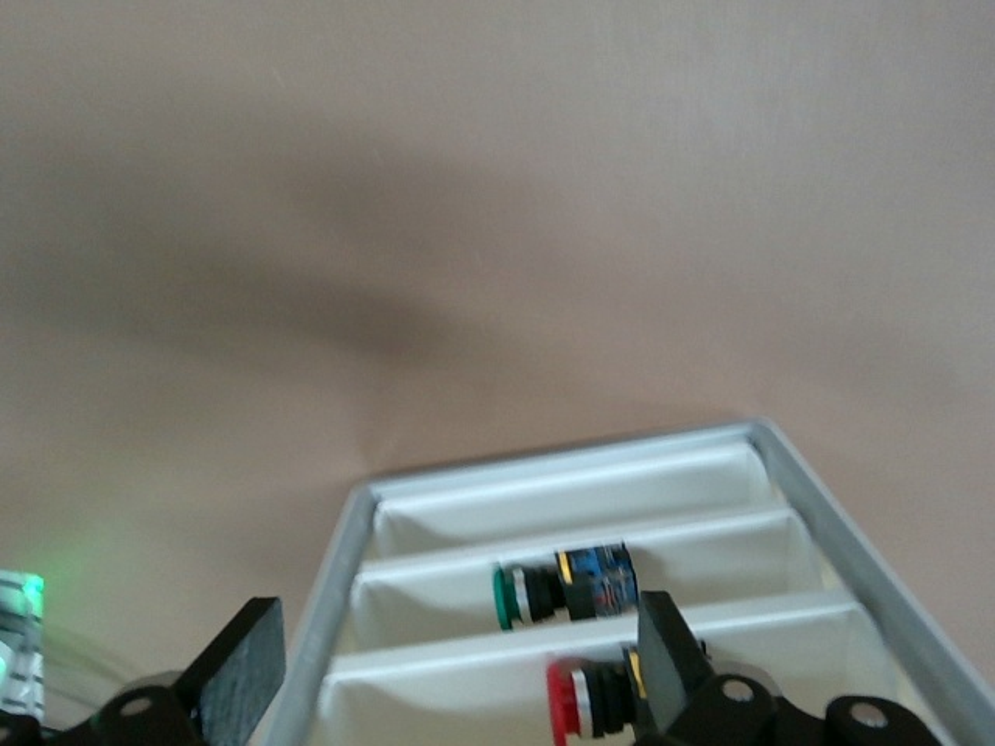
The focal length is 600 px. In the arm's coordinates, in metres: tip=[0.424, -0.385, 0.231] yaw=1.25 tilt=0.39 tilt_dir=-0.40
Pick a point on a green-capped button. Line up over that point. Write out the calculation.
Green-capped button: pixel (560, 588)
Spot straight below the gripper: (495, 306)
Error right in the picture ~ 0.037 m
Error up in the picture ~ -0.126 m
Picture right, in the arm's axes = (cos(yaw), sin(yaw)) = (cos(1.25), sin(1.25)) = (0.315, 0.949)
Picture up, in the arm's axes = (-sin(yaw), cos(yaw)) = (-0.949, 0.315)
Move = error right * picture right + error up * picture up = 0.037 * (0.315, 0.949) + (-0.126) * (-0.949, 0.315) = (0.131, -0.005) m
Target = tip + move = (0.424, -0.385) + (0.131, -0.005) = (0.555, -0.390) m
Length of the move = sqrt(0.131**2 + (-0.005)**2) = 0.131 m
Lined up already (within 0.02 m)? 0.131 >= 0.02, so no
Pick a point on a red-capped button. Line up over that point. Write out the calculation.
Red-capped button: pixel (586, 693)
Spot straight below the gripper: (495, 306)
Error right in the picture ~ 0.045 m
Error up in the picture ~ -0.122 m
Picture right, in the arm's axes = (cos(yaw), sin(yaw)) = (cos(1.25), sin(1.25)) = (0.315, 0.949)
Picture up, in the arm's axes = (-sin(yaw), cos(yaw)) = (-0.949, 0.315)
Move = error right * picture right + error up * picture up = 0.045 * (0.315, 0.949) + (-0.122) * (-0.949, 0.315) = (0.130, 0.004) m
Target = tip + move = (0.424, -0.385) + (0.130, 0.004) = (0.554, -0.381) m
Length of the move = sqrt(0.130**2 + 0.004**2) = 0.130 m
Lined up already (within 0.02 m)? 0.130 >= 0.02, so no
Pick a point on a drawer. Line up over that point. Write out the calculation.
Drawer: pixel (375, 529)
Spot straight below the gripper: (495, 306)
Error right in the picture ~ -0.081 m
Error up in the picture ~ -0.139 m
Picture right, in the arm's axes = (cos(yaw), sin(yaw)) = (cos(1.25), sin(1.25)) = (0.315, 0.949)
Picture up, in the arm's axes = (-sin(yaw), cos(yaw)) = (-0.949, 0.315)
Move = error right * picture right + error up * picture up = -0.081 * (0.315, 0.949) + (-0.139) * (-0.949, 0.315) = (0.106, -0.121) m
Target = tip + move = (0.424, -0.385) + (0.106, -0.121) = (0.530, -0.506) m
Length of the move = sqrt(0.106**2 + (-0.121)**2) = 0.161 m
Lined up already (within 0.02 m)? 0.161 >= 0.02, so no
